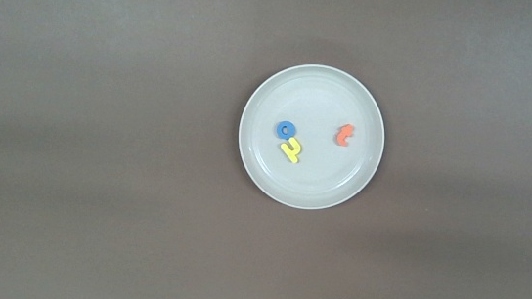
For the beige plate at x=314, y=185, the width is 20.0 cm.
